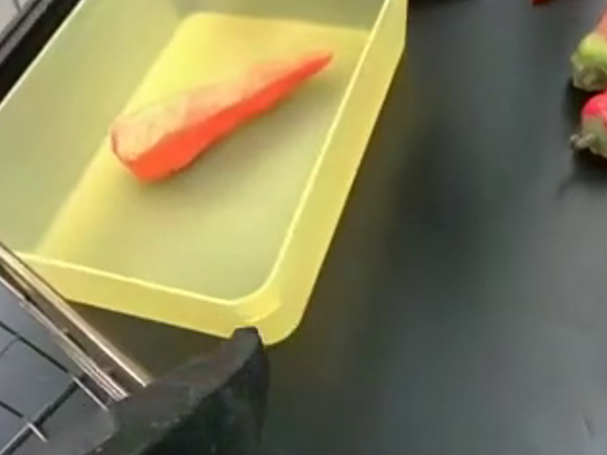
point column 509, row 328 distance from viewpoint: 29.7 cm
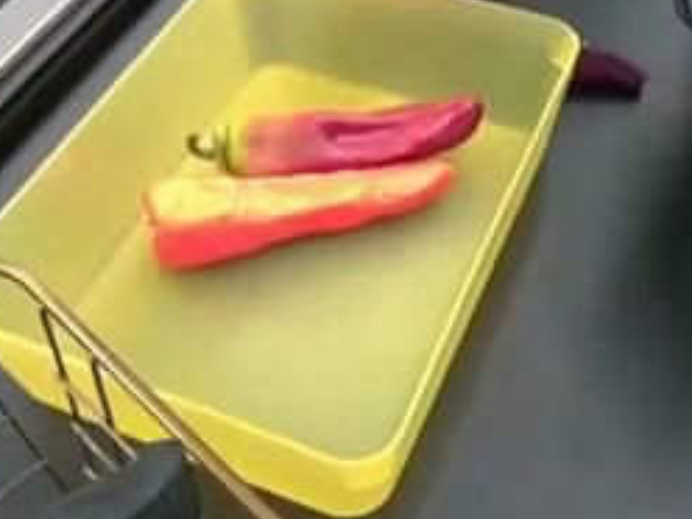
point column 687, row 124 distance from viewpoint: 48.1 cm
